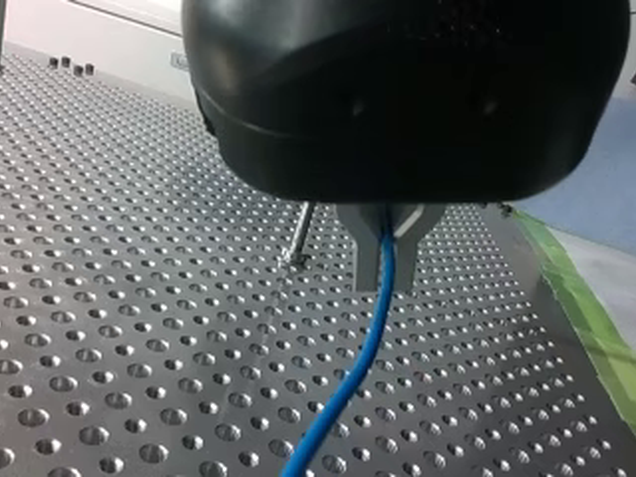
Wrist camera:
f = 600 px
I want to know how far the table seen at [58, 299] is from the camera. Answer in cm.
26.5 centimetres
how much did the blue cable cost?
can't tell from the photo
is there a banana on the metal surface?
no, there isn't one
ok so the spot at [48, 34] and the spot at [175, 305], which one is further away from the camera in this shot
The spot at [48, 34]
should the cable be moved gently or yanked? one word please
gently
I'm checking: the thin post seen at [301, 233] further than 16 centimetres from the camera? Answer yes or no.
Yes
